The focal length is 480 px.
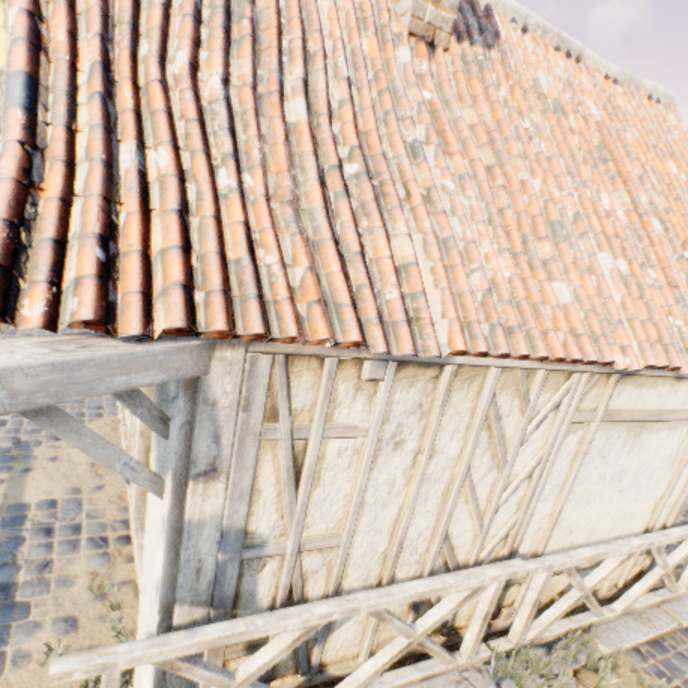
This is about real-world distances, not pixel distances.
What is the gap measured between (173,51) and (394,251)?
178 centimetres

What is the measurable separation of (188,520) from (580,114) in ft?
18.6

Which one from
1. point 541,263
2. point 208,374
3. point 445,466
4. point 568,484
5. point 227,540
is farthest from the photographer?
point 568,484

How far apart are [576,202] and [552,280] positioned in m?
1.28

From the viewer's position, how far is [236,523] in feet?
9.31

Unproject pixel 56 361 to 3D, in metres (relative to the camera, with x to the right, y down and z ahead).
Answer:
(-1.09, 0.07, 1.81)

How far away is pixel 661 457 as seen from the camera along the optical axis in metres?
4.91

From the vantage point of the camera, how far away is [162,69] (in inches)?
116

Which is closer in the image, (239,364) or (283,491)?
(239,364)

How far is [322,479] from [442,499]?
1.13 m

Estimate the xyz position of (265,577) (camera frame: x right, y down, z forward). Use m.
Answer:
(-0.54, 1.60, 3.12)

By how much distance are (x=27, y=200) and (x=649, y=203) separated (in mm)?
5735

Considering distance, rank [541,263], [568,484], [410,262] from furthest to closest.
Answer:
[568,484]
[541,263]
[410,262]

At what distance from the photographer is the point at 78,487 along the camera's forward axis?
5.52 m

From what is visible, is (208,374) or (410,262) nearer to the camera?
(208,374)

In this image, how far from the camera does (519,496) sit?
4.06 m

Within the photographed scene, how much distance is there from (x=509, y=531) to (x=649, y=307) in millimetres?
2363

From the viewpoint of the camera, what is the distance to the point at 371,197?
328 cm

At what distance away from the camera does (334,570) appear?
337cm

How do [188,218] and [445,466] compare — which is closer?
[188,218]

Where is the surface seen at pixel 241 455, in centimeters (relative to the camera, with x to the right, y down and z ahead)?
(-59, 65, 271)

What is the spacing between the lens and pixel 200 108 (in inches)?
116

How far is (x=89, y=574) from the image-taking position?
4.32 m
